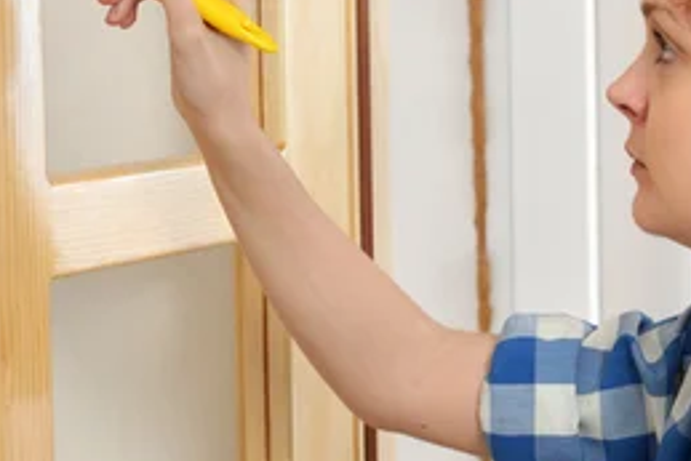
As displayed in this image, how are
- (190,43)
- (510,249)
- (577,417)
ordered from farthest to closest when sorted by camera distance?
(510,249), (577,417), (190,43)

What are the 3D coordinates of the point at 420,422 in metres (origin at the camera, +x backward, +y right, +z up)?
(-1.42, 0.06, -0.15)

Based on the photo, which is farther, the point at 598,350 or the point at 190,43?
the point at 598,350

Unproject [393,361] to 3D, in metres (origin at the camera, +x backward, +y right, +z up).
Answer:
(-1.41, 0.04, -0.10)

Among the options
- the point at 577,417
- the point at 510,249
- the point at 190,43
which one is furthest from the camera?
the point at 510,249

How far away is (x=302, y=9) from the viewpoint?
4.52 ft

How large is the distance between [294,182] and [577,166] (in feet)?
3.22

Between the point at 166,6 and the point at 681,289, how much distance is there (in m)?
1.23

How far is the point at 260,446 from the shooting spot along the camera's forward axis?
1401 millimetres

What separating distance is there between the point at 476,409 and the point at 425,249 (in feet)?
2.76

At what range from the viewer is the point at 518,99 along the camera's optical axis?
223 centimetres

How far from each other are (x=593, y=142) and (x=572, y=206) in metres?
0.08

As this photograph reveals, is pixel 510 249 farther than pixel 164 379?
Yes

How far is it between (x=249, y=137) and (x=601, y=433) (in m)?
0.37

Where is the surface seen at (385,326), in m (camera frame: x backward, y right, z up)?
(-1.40, 0.03, -0.07)

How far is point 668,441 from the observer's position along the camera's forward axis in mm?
1367

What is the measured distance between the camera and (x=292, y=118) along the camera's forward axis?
1.38 meters

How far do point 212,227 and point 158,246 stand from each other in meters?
0.07

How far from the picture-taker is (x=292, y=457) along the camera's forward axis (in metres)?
1.41

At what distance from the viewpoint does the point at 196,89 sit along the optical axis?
124cm

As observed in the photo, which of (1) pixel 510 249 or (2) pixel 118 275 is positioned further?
(1) pixel 510 249

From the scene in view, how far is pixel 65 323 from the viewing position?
127cm

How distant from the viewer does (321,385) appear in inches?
56.6
